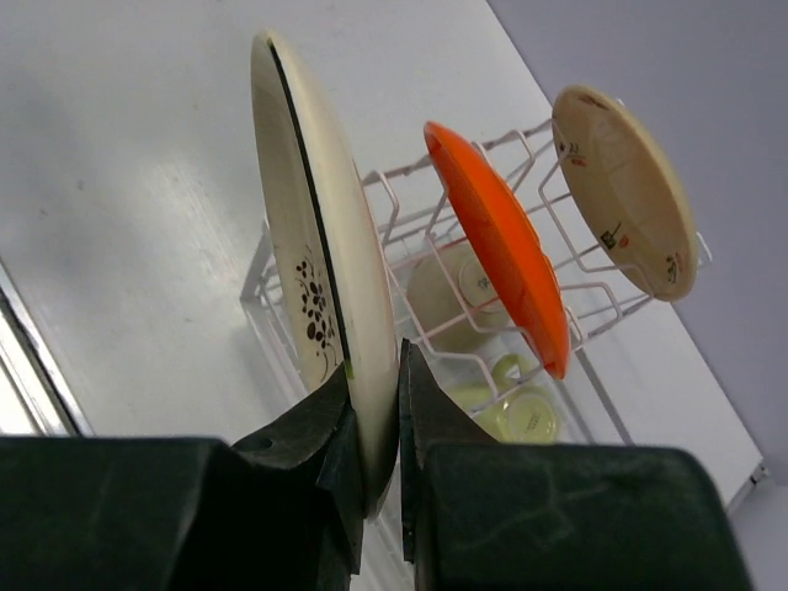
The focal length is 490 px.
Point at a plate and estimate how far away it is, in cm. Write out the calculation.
Position in the image: (622, 179)
Edges: (569, 88), (685, 295)
Size in pixels = √((685 − 569)² + (295 − 88)²) = 237 px
True size ≈ 14.1 cm
Depth = focal length × true size / size in pixels = 490 × 14.1 / 237 = 29.2 cm
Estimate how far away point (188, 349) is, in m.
0.459
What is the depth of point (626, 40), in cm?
60.2
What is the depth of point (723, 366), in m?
0.690
